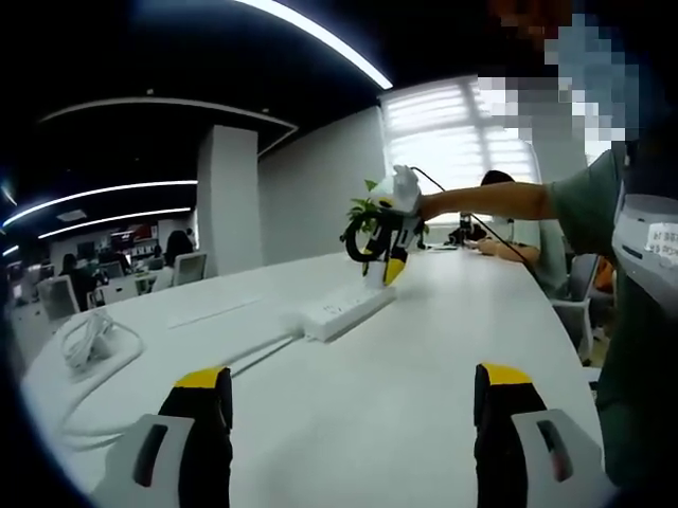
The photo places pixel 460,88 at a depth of 1.69 m.
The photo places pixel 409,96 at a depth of 2.08 m.
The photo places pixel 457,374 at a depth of 0.17 m.
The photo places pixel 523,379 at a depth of 0.07 m.
